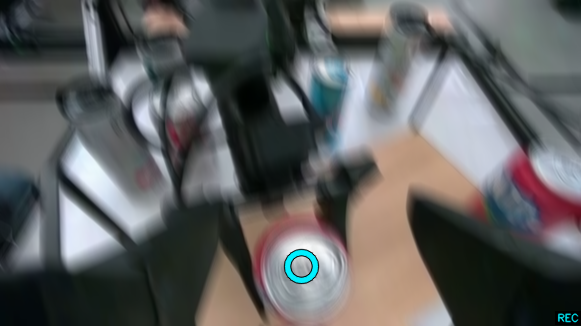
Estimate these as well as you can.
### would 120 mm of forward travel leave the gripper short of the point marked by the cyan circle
no

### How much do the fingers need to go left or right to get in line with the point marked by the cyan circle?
Measured left/right from the fingertips, the point marked by the cyan circle sits 3 mm to the left.

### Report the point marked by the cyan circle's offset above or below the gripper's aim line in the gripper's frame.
In the wrist camera image, the vertical offset of the point marked by the cyan circle from the gripper's pointing line is 73 mm down.

